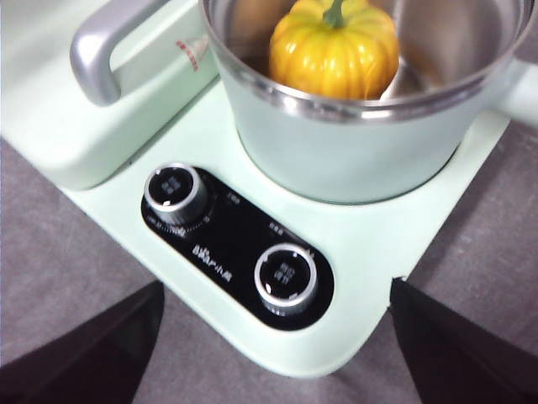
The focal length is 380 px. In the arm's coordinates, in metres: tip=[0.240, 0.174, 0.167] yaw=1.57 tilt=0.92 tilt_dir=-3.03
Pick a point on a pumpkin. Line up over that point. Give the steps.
Pumpkin: at (333, 48)
Going straight down, the gripper lands at: (299, 343)
Gap right in the picture ≈ 0.027 m
Gap up in the picture ≈ 0.144 m
Picture right, in the arm's axes = (cos(yaw), sin(yaw)) = (cos(1.57), sin(1.57)) = (0.001, 1.000)
Picture up, in the arm's axes = (-sin(yaw), cos(yaw)) = (-1.000, 0.001)
Move = gap right * picture right + gap up * picture up = 0.027 * (0.001, 1.000) + 0.144 * (-1.000, 0.001) = (-0.144, 0.027) m
New position = tip + move = (0.240, 0.174) + (-0.144, 0.027) = (0.096, 0.201) m
Distance to move = sqrt((-0.144)^2 + 0.027^2) = 0.147 m
Already lined up (within 0.02 m)? 0.147 >= 0.02, so no
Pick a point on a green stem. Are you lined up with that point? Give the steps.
Green stem: at (333, 17)
Going straight down, the gripper lands at: (299, 343)
Gap right in the picture ≈ 0.029 m
Gap up in the picture ≈ 0.164 m
Picture right, in the arm's axes = (cos(yaw), sin(yaw)) = (cos(1.57), sin(1.57)) = (0.001, 1.000)
Picture up, in the arm's axes = (-sin(yaw), cos(yaw)) = (-1.000, 0.001)
Move = gap right * picture right + gap up * picture up = 0.029 * (0.001, 1.000) + 0.164 * (-1.000, 0.001) = (-0.164, 0.029) m
New position = tip + move = (0.240, 0.174) + (-0.164, 0.029) = (0.076, 0.203) m
Distance to move = sqrt((-0.164)^2 + 0.029^2) = 0.167 m
Lined up (within 0.02 m)? 0.167 >= 0.02, so no
